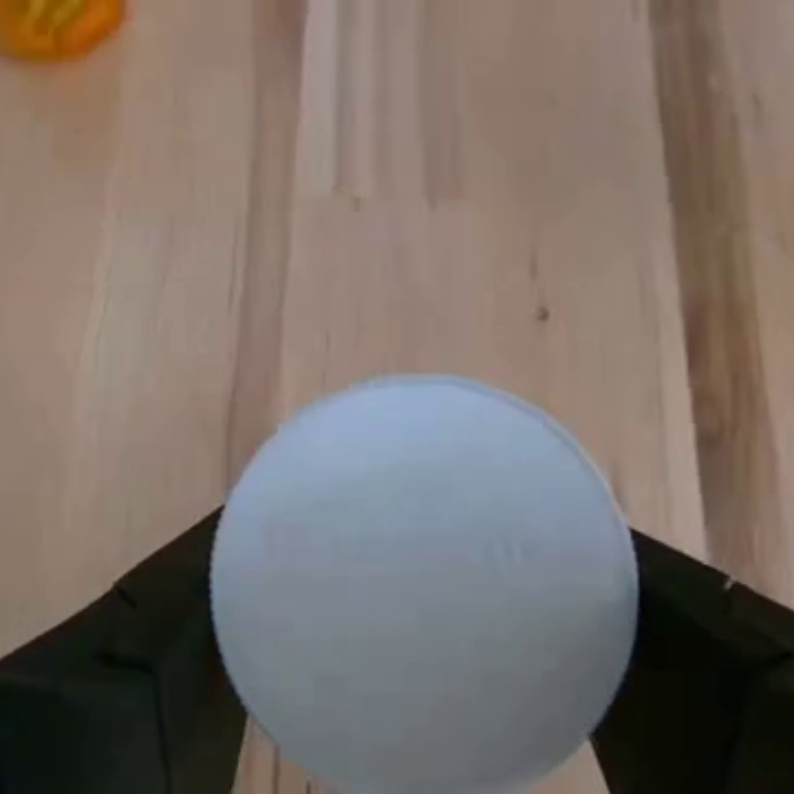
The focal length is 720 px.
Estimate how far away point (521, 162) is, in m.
0.170
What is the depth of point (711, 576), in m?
0.076
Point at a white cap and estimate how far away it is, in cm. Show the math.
Pixel: (426, 554)
Edge pixels: (212, 584), (636, 584)
Size in pixels = 636 - 212 = 424 px
Real size ≈ 4.4 cm
Distance = focal length × real size / size in pixels = 720 × 4.4 / 424 = 7.5 cm
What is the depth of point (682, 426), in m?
0.150
